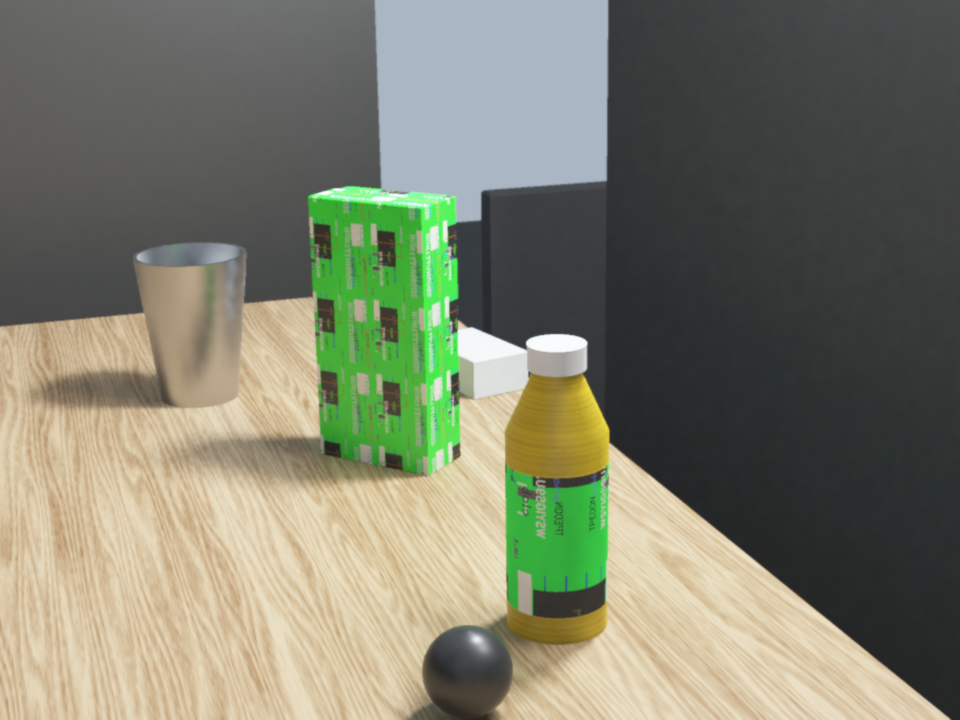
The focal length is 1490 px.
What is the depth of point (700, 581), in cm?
83.7
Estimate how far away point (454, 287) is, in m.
0.996
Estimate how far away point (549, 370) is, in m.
0.738
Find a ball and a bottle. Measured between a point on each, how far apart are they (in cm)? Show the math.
Ball: pixel (467, 671), depth ≈ 67.8 cm
Bottle: pixel (557, 500), depth ≈ 74.5 cm
Offset across the image ≈ 8.4 cm
Depth offset = 74.5 − 67.8 = 6.7 cm
Straight-line distance = √(offset across the image² + depth offset²) = √(8.4² + 6.7²) = 10.7 cm
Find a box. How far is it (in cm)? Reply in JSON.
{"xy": [489, 365], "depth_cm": 115.3}
